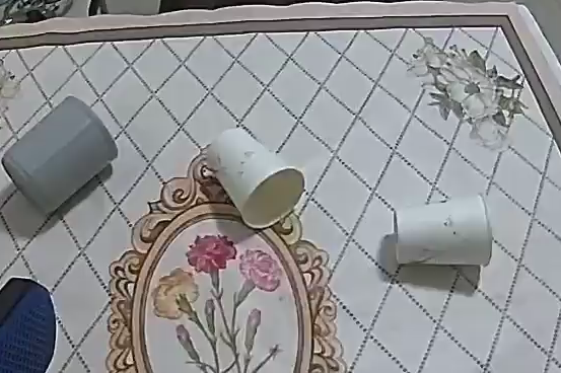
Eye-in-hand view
The white paper cup located at column 268, row 187 is approximately 61 mm in width.
The camera sees the grey cup located at column 70, row 145 at a depth of 586 mm.
From one end to the other, the white paper cup located at column 268, row 187 is roughly 101 mm.
